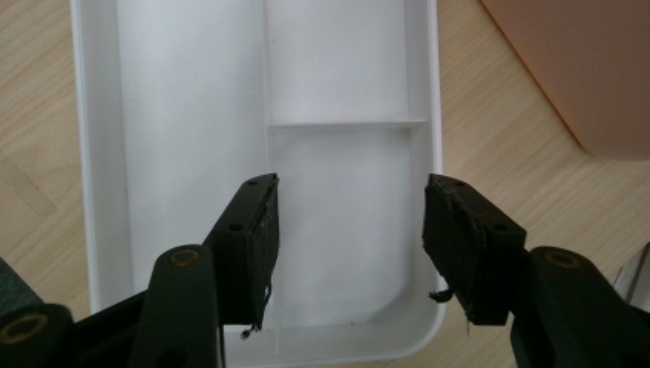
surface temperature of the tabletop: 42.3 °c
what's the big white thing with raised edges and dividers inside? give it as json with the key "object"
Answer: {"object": "divided tray"}
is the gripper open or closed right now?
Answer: the gripper is open.
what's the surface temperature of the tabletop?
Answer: the tabletop's surface temperature is 42.3 °c.
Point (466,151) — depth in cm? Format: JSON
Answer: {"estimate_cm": 18.2}
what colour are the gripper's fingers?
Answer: black
